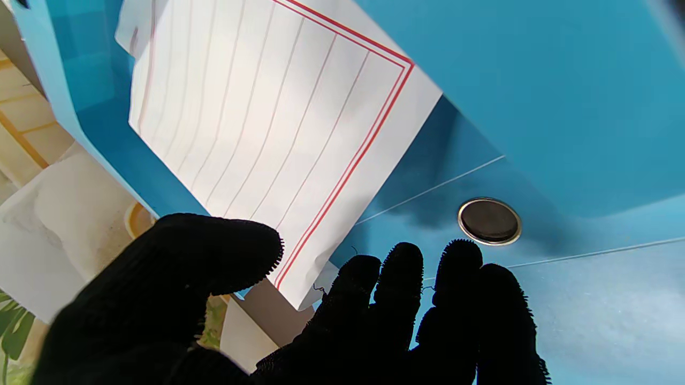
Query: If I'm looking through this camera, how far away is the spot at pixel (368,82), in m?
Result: approximately 0.129 m
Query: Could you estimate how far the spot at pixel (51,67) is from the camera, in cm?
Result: approximately 18.3 cm
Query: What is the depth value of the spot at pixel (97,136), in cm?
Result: approximately 23.7 cm
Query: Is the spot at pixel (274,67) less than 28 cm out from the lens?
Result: yes
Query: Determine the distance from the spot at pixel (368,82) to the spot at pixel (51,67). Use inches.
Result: approximately 8.1 in
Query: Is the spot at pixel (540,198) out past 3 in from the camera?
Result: yes
